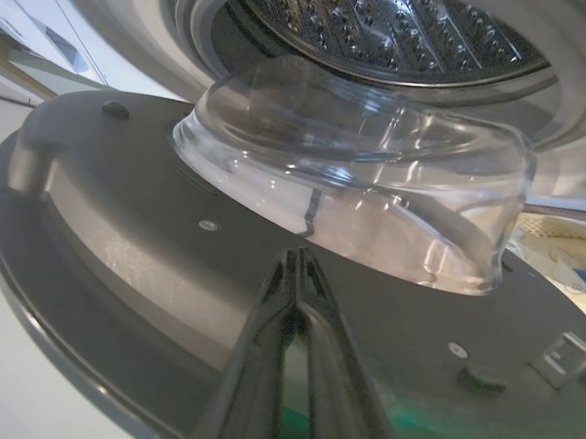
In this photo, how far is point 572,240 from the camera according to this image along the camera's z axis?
0.383 m

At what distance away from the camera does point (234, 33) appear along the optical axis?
10.05 inches

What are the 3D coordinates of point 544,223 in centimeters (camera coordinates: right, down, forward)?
(35.2, 0.6, 39.8)

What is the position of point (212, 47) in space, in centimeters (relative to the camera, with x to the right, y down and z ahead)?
(-6.7, -14.3, 24.3)

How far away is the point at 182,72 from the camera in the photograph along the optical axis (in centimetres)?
29.5

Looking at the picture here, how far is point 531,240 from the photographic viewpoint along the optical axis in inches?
16.98

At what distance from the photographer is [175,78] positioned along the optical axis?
314 millimetres

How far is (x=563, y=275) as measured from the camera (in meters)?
0.397

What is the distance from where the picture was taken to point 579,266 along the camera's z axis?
15.35 inches

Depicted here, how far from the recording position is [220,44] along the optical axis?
0.248 meters

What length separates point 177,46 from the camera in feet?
0.799
